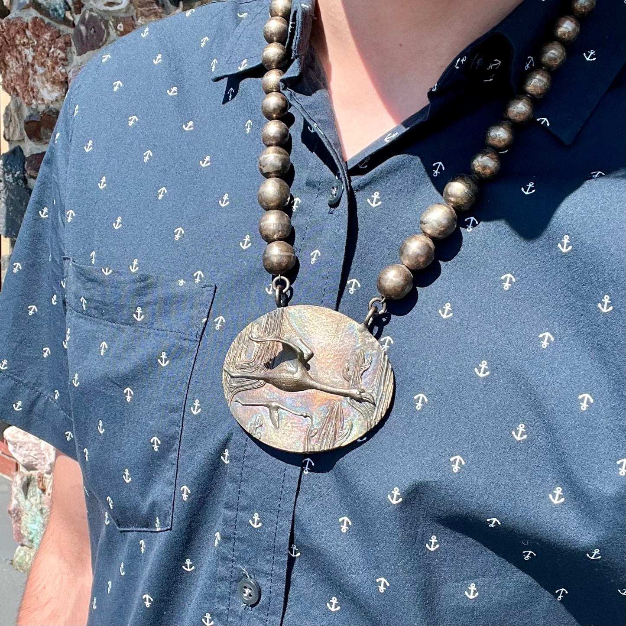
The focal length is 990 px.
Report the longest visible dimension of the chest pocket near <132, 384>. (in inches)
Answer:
Estimated 5.0 inches.
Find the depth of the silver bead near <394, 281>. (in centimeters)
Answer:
Estimated at 43.6 centimeters.
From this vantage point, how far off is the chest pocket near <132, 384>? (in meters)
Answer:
Looks like 0.492 meters.
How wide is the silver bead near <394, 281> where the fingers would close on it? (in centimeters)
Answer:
About 1.5 centimeters, judging by the image.
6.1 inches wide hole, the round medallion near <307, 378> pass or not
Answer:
yes
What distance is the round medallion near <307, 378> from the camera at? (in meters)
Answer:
The round medallion near <307, 378> sits about 0.442 meters away.
